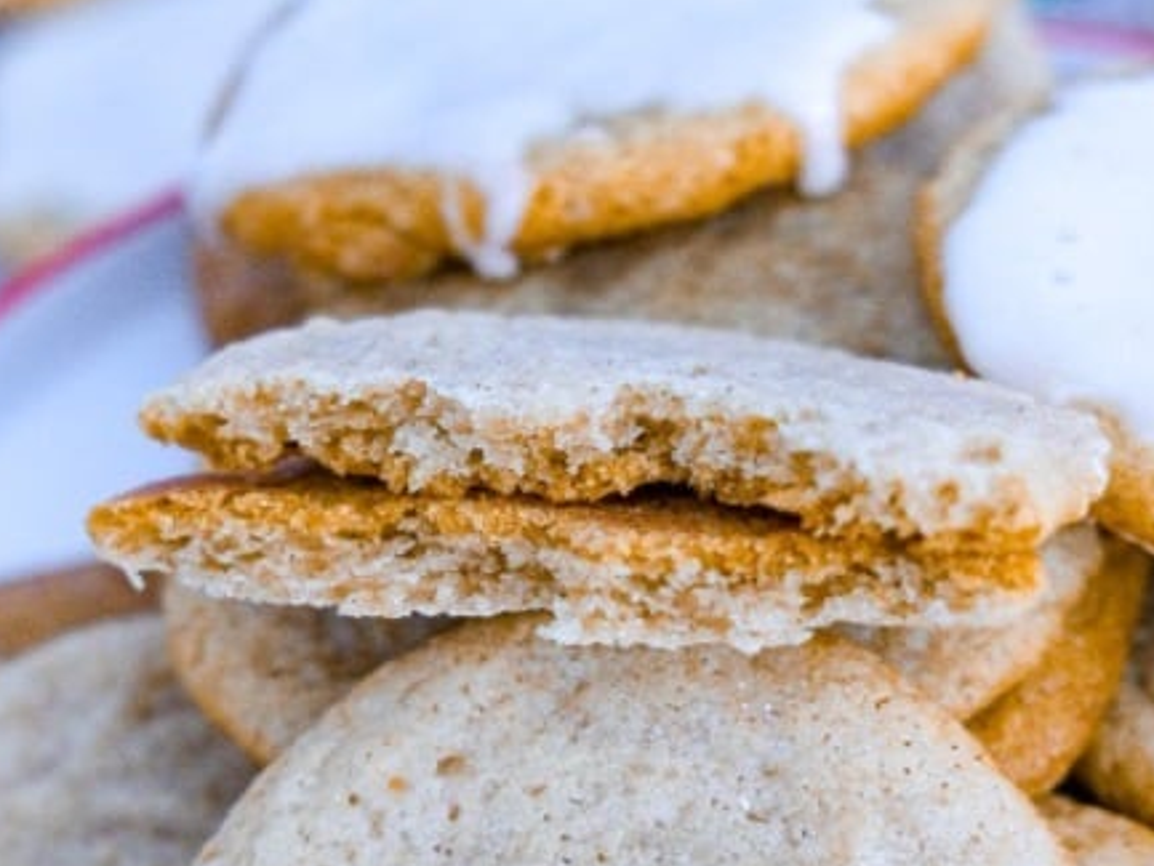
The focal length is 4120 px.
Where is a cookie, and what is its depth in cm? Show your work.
Position in the image: (595, 480)
Endpoints: (97, 504), (1091, 488)
Apparent span = sqrt((1091 - 97)**2 + (504 - 488)**2) = 994 px
Real span ~ 7.6 cm
Depth = focal length * real span / apparent span = 4120 * 7.6 / 994 = 31.5 cm
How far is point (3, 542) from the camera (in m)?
0.427
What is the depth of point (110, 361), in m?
0.441
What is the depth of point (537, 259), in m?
0.380
